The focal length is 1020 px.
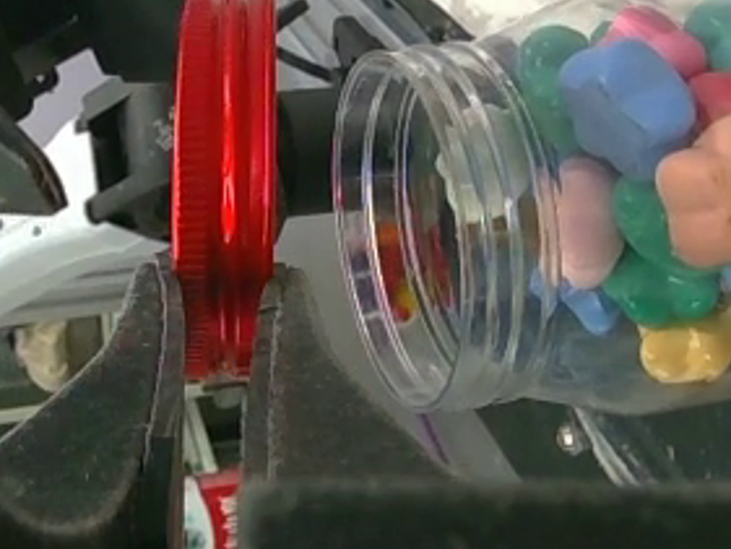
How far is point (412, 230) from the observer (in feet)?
0.582

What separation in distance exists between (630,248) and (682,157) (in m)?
0.016

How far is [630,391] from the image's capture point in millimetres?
174

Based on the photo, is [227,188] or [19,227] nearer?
[227,188]

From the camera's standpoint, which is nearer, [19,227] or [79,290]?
[19,227]

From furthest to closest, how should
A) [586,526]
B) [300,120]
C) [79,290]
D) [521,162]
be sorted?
[79,290] > [300,120] > [521,162] > [586,526]

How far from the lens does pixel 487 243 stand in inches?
6.22

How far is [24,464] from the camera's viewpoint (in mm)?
81

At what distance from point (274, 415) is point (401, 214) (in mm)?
90

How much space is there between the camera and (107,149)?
0.451 metres

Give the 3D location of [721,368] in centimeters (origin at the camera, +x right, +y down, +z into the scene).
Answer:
(5.7, 1.5, 17.2)

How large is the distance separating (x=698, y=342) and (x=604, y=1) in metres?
0.062

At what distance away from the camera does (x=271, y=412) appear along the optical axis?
0.094m

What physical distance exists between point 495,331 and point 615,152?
0.033 m

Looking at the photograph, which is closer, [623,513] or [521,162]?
[623,513]

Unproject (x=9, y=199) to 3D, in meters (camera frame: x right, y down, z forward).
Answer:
(-0.070, -0.015, 0.195)

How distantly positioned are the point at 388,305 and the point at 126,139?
0.292 m

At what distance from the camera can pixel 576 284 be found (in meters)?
0.159

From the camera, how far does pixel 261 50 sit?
135mm

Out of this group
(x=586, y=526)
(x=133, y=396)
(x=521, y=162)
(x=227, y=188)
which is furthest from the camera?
(x=521, y=162)

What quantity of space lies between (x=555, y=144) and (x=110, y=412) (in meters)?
0.090

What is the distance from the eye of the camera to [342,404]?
9.7 centimetres

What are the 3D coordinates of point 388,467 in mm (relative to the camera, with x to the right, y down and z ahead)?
(2, 15, 83)
